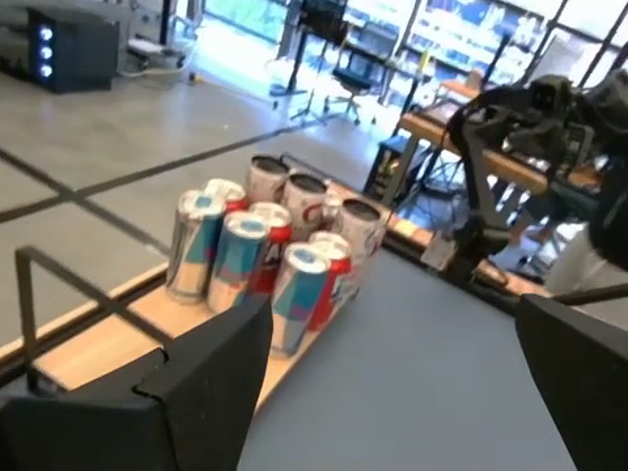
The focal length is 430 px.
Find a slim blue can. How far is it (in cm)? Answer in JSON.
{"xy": [199, 215], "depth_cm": 47.0}
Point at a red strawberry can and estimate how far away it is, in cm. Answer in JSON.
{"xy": [225, 189], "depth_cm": 53.0}
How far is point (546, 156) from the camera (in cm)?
60.1
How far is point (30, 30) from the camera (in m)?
2.993
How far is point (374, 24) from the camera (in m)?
3.999
